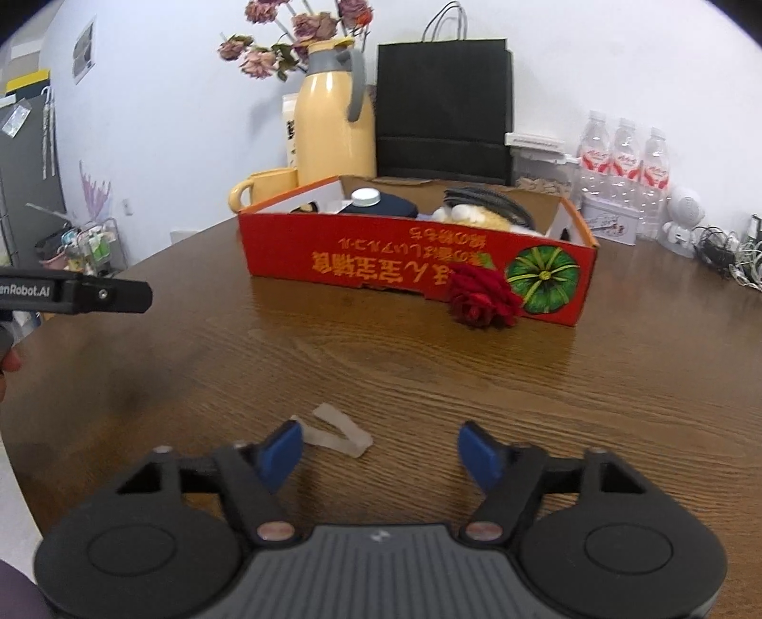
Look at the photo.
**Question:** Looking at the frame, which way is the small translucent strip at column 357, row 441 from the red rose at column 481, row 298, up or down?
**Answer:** Down

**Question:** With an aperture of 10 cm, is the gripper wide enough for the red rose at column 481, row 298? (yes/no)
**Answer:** Yes

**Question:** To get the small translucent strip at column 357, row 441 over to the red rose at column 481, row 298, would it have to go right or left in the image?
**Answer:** Right

